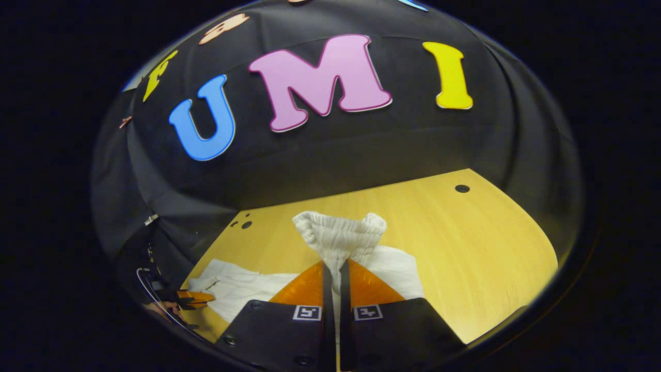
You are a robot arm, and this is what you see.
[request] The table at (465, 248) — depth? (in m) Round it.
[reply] The depth is 0.26 metres.
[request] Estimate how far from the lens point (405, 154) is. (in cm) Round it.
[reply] It's 53 centimetres away.
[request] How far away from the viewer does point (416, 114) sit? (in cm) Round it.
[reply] Roughly 43 centimetres.
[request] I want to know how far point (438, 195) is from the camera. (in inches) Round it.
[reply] Looks like 19 inches.
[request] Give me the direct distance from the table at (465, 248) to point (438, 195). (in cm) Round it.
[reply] Looks like 27 centimetres.
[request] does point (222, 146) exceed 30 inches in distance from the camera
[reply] no
